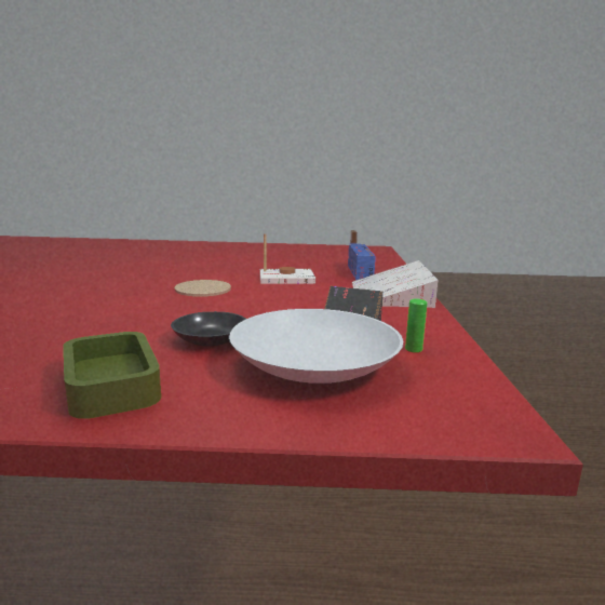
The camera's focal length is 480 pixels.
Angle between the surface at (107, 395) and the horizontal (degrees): 90
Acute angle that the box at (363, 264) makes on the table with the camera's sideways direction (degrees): 88
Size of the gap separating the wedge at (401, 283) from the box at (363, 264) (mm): 8
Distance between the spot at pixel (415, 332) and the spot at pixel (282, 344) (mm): 142
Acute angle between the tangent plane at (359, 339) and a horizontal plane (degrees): 35
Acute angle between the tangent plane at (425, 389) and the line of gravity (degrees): 90
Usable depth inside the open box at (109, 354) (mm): 20
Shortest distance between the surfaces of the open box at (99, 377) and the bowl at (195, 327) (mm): 39
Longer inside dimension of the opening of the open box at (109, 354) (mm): 96
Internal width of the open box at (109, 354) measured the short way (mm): 57
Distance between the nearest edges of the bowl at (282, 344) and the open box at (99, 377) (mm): 68
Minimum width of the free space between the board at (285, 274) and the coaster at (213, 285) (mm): 53
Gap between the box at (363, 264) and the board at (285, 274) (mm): 72
